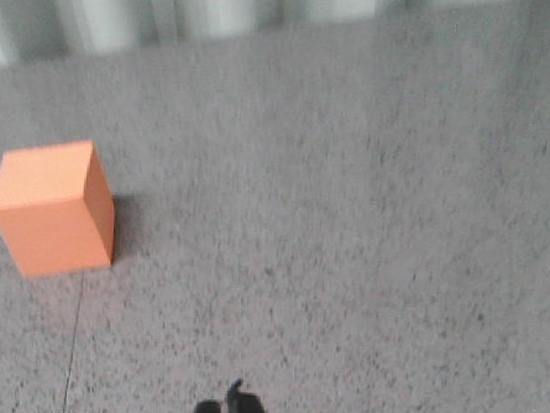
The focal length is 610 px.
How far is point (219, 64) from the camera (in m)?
0.59
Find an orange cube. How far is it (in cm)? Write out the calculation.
Pixel: (55, 208)
Endpoints: (43, 146), (61, 272)
Size in the image = √((61 - 43)² + (272 - 146)²) = 127 px
Physical size ≈ 8.5 cm
Depth = focal length × physical size / size in the image = 610 × 8.5 / 127 = 40.8 cm
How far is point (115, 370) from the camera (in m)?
0.35
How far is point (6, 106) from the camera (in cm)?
57.9
